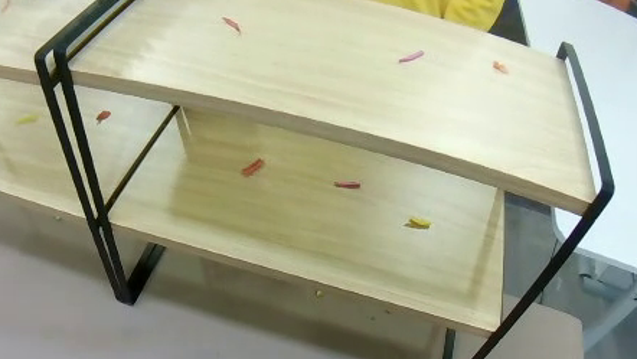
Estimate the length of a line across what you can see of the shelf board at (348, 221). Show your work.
Physical size ≈ 39.4 cm
Edges: (143, 163), (502, 265)
Apparent size = sqrt((502 - 143)^2 + (265 - 163)^2) = 373 px
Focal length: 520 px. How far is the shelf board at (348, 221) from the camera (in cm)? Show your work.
Distance = focal length * physical size / apparent size = 520 * 39.4 / 373 = 54.9 cm
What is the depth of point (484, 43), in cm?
40.9
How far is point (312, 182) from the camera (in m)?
0.545
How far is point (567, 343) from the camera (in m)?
0.605
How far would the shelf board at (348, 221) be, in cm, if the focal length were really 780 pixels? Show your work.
Distance = focal length * physical size / apparent size = 780 * 39.4 / 373 = 82.4 cm
